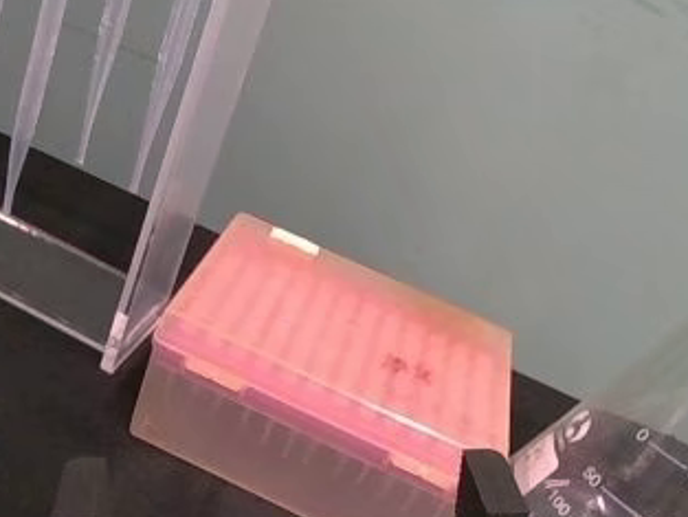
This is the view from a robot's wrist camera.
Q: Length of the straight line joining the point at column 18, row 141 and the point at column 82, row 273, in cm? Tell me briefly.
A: ~7.1cm
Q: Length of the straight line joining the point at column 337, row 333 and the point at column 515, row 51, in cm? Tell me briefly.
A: ~43.7cm
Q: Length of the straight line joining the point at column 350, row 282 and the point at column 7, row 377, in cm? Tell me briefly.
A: ~13.1cm
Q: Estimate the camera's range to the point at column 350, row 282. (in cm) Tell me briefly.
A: Somewhere near 33.4cm.
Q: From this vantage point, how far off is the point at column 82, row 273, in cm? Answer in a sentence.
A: I'd estimate 36.1cm.
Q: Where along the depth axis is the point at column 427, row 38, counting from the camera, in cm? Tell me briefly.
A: Close to 67.9cm.
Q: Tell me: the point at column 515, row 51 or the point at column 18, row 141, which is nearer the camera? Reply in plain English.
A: The point at column 18, row 141, by the look of it.
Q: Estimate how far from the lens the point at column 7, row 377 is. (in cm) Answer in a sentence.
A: The depth is 29.8cm.
